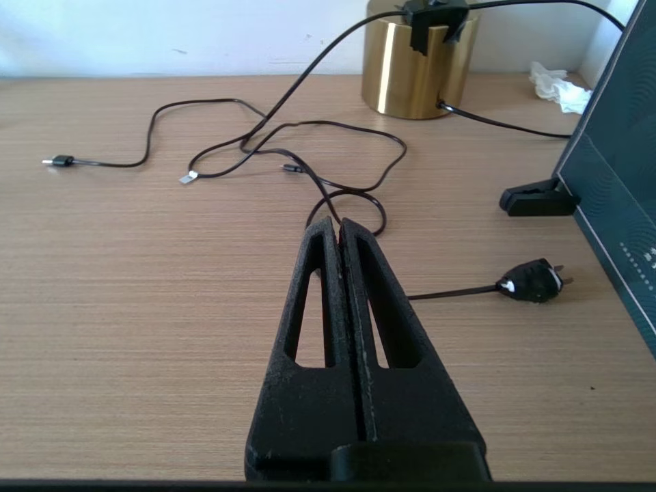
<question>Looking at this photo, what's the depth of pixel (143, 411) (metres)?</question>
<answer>0.280</answer>
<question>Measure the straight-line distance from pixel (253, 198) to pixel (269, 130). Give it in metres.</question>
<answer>0.120</answer>
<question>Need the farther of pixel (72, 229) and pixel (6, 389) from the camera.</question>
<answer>pixel (72, 229)</answer>
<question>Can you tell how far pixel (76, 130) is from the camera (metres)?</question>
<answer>0.498</answer>
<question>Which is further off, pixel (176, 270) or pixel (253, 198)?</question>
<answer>pixel (253, 198)</answer>
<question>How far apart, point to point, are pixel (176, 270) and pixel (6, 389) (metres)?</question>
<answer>0.143</answer>
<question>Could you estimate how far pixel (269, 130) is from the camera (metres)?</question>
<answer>0.509</answer>
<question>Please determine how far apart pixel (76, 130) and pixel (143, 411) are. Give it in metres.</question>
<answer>0.370</answer>
